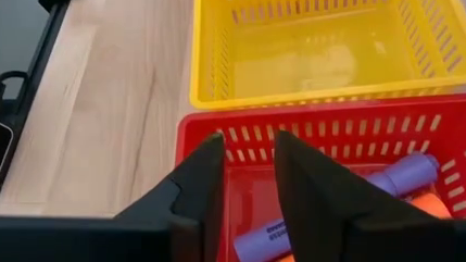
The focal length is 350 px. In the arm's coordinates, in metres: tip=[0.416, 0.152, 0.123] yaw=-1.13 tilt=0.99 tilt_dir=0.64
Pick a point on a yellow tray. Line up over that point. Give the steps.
Yellow tray: pixel (332, 24)
Where the gripper would land: (290, 229)
Gap right in the picture ≈ 0.050 m
Gap up in the picture ≈ 0.143 m
Picture right, in the arm's axes = (cos(yaw), sin(yaw)) = (cos(-1.13), sin(-1.13)) = (0.427, -0.904)
Picture up, in the arm's axes = (-sin(yaw), cos(yaw)) = (0.904, 0.427)
Move = gap right * picture right + gap up * picture up = 0.050 * (0.427, -0.904) + 0.143 * (0.904, 0.427) = (0.151, 0.016) m
Target = tip + move = (0.416, 0.152) + (0.151, 0.016) = (0.567, 0.168) m
Length of the move = sqrt(0.151^2 + 0.016^2) = 0.152 m
Lined up already (within 0.02 m)? 0.152 >= 0.02, so no
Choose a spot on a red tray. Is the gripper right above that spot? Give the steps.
Red tray: pixel (448, 126)
Where the gripper would land: (290, 229)
Gap right in the picture ≈ 0.088 m
Gap up in the picture ≈ 0.037 m
Picture right, in the arm's axes = (cos(yaw), sin(yaw)) = (cos(-1.13), sin(-1.13)) = (0.427, -0.904)
Picture up, in the arm's axes = (-sin(yaw), cos(yaw)) = (0.904, 0.427)
Move = gap right * picture right + gap up * picture up = 0.088 * (0.427, -0.904) + 0.037 * (0.904, 0.427) = (0.071, -0.064) m
Target = tip + move = (0.416, 0.152) + (0.071, -0.064) = (0.487, 0.088) m
Length of the move = sqrt(0.071^2 + (-0.064)^2) = 0.096 m
Lined up (within 0.02 m)? 0.096 >= 0.02, so no
